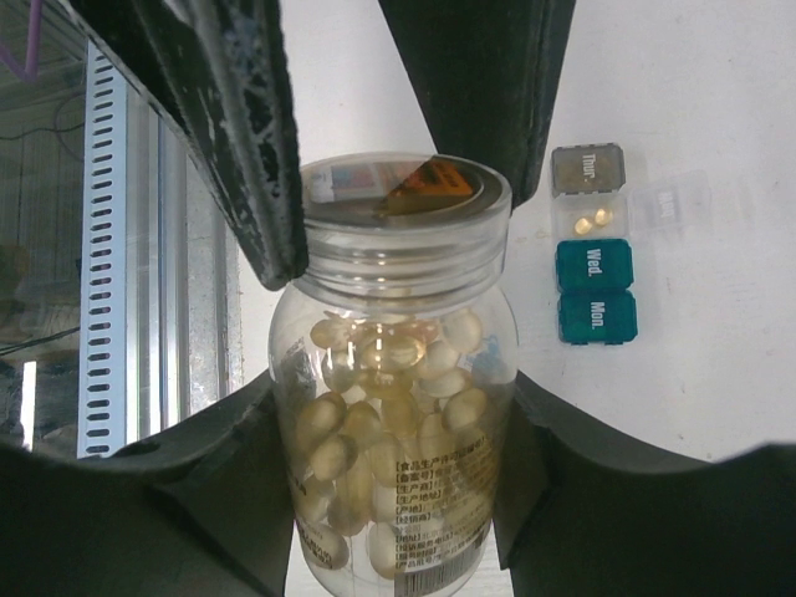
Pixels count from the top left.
I need the width of the teal-blue two-cell box near <590, 266>. Probably around 2.8 centimetres.
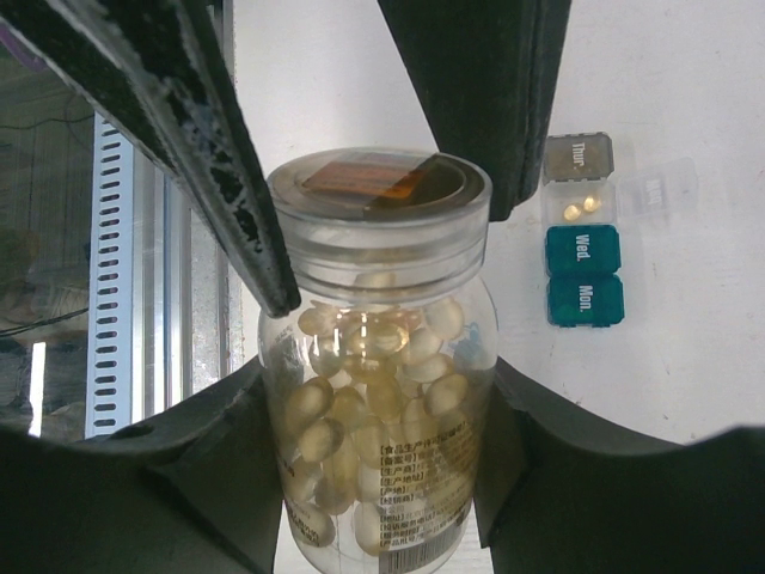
I need the width of the pill box near <591, 299>. Probably around 2.7 centimetres.
